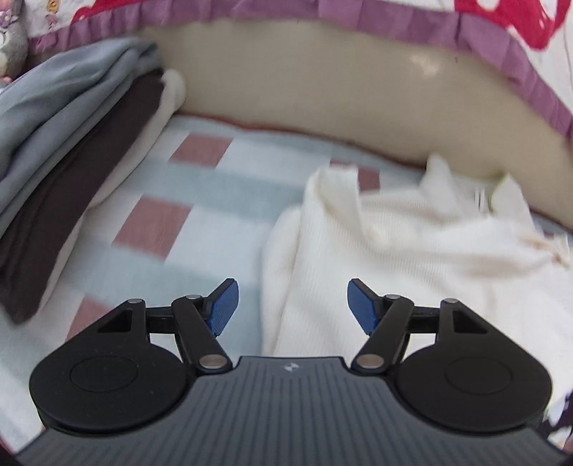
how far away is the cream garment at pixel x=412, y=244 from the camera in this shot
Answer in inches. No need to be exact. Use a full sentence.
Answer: The cream garment at pixel x=412, y=244 lies at roughly 10 inches from the camera.
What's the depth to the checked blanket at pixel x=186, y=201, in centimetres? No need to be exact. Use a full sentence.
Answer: The z-distance from the camera to the checked blanket at pixel x=186, y=201 is 28 centimetres.
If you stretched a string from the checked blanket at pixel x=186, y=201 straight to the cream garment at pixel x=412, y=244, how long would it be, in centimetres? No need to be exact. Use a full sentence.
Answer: The straight-line distance between the checked blanket at pixel x=186, y=201 and the cream garment at pixel x=412, y=244 is 24 centimetres.
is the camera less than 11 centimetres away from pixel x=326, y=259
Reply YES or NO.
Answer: NO
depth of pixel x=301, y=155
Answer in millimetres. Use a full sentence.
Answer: Pixel x=301, y=155 lies at roughly 351 millimetres from the camera.
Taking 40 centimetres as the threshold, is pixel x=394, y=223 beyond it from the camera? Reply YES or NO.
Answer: NO
